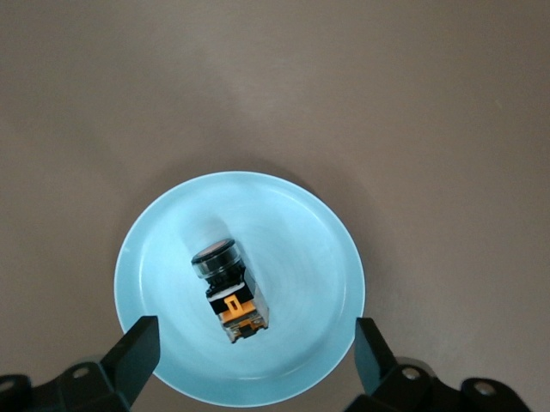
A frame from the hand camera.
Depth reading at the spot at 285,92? 24.6 cm
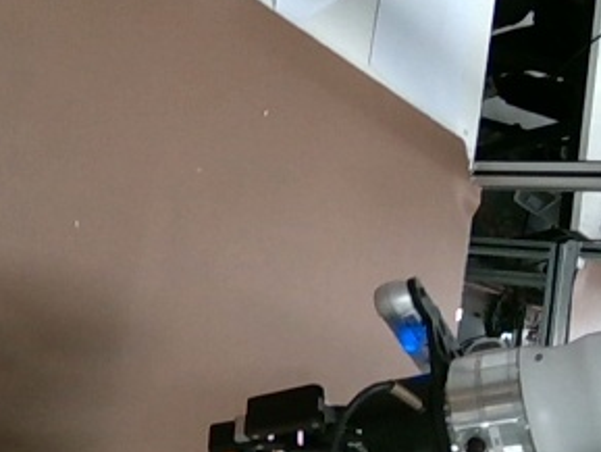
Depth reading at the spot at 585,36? 209.2 cm
